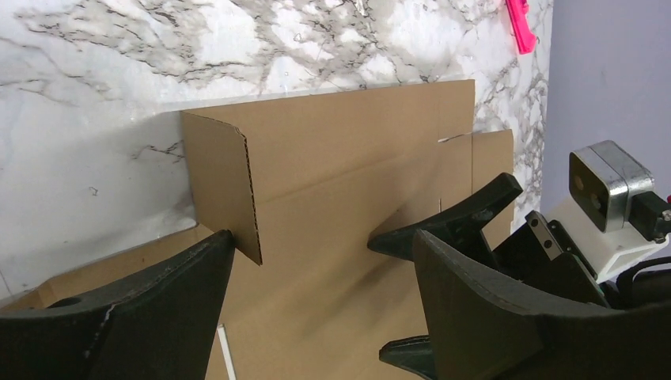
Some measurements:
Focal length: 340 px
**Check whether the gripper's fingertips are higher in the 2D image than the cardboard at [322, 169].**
no

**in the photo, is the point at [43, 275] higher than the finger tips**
no

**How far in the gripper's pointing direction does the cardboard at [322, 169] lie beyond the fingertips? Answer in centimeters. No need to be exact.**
8 centimeters

